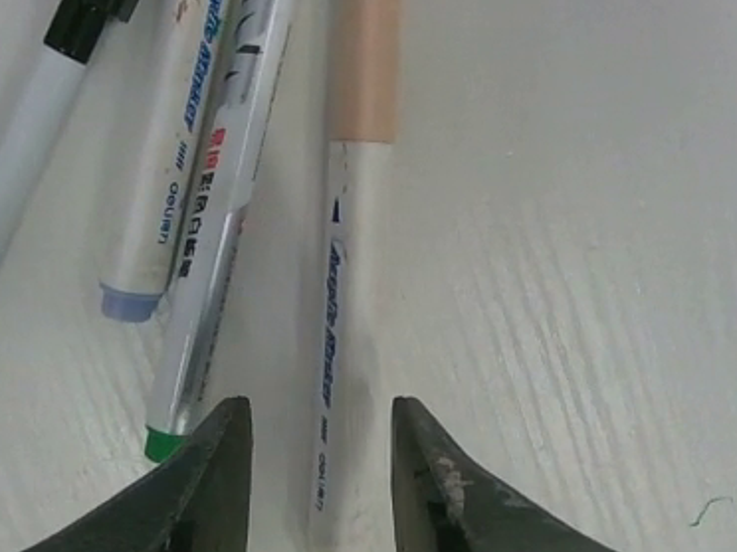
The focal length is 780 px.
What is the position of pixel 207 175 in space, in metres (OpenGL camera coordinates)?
(-0.031, 0.019, -0.148)

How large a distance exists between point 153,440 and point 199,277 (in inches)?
1.38

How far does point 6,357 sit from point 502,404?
10.6cm

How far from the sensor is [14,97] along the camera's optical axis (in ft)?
0.491

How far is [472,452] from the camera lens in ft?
0.554

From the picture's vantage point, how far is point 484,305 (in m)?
0.164

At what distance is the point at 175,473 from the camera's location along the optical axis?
3.96 inches

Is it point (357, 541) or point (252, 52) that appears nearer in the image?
point (252, 52)

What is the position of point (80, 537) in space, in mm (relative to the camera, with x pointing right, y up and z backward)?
(-31, -28, -80)

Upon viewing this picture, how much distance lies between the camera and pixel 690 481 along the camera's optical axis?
173 mm

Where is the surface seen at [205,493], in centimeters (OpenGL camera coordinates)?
(-2.1, -2.7, -9.5)

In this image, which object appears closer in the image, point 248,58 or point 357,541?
point 248,58

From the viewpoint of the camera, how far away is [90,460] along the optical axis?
0.532ft

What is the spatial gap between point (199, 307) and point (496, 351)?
0.063 metres

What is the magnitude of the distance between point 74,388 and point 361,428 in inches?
2.42

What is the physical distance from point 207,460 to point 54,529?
0.264 feet

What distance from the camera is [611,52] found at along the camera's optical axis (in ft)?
0.521

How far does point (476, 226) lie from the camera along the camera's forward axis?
16.2cm

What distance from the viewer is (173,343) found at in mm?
152

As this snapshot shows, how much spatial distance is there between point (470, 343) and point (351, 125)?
0.170ft
